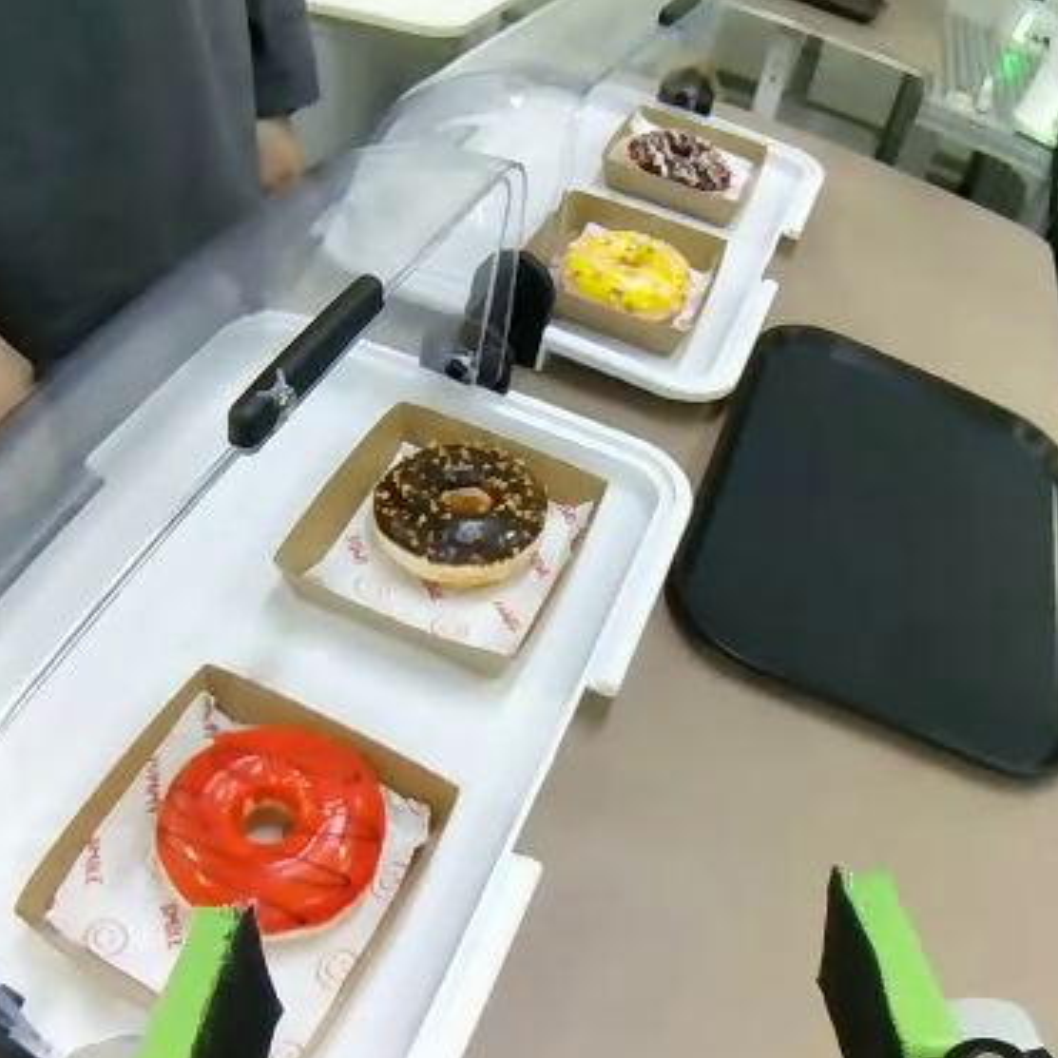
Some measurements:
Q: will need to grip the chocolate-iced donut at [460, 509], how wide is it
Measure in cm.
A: About 9.0 centimetres.
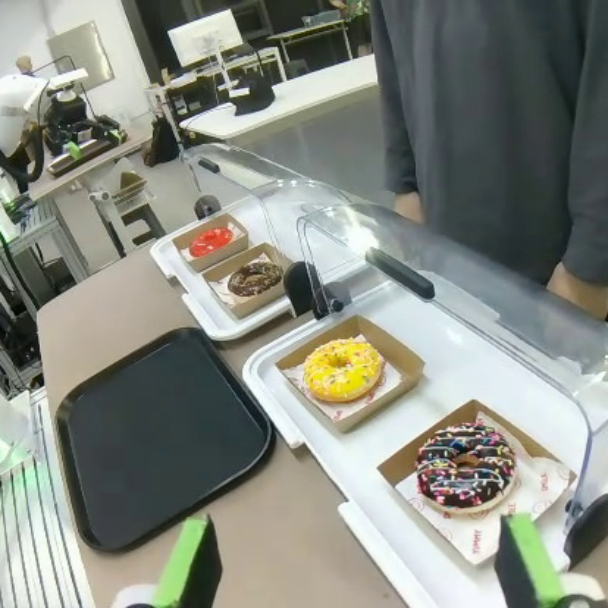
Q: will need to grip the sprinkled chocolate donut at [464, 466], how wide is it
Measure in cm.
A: About 8.8 centimetres.
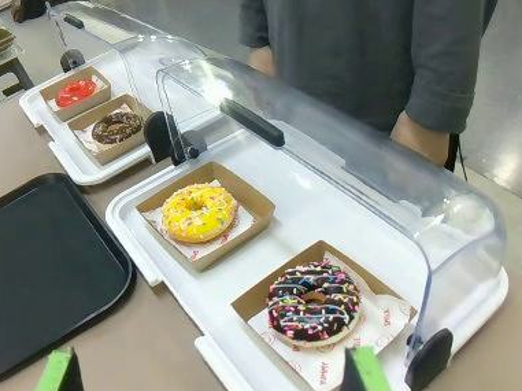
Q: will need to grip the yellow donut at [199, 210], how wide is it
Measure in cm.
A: About 8.9 centimetres.
